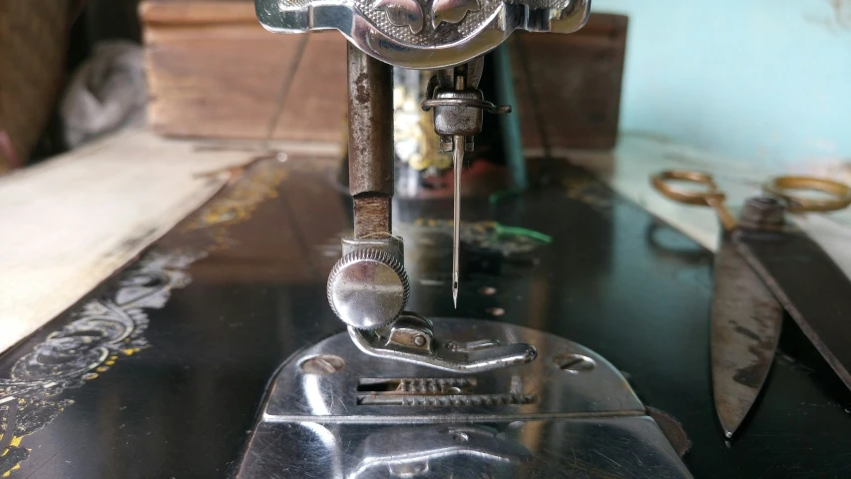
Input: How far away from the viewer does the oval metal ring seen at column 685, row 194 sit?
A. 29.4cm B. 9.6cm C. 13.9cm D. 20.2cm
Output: A
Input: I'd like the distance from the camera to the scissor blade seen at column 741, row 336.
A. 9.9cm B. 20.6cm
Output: B
